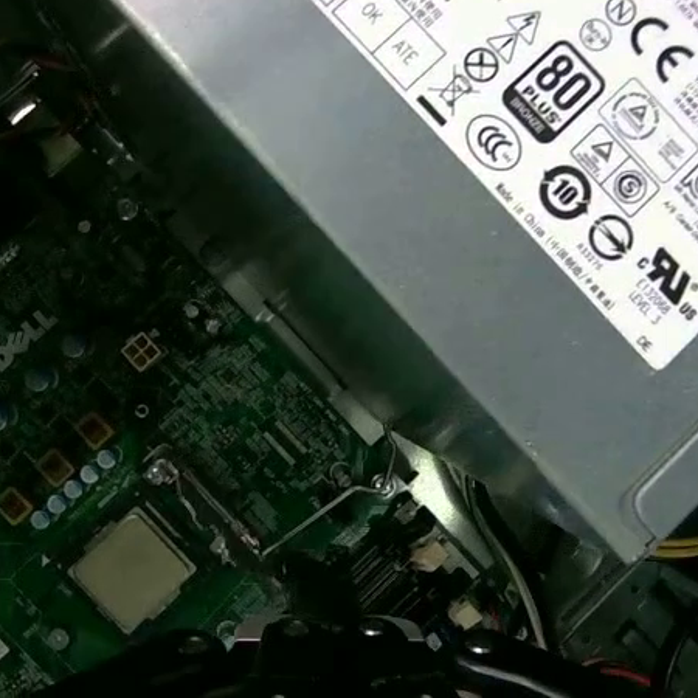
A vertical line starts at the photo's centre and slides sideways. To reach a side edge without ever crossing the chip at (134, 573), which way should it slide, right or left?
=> Right.
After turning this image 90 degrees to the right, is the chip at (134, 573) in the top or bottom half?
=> Top.
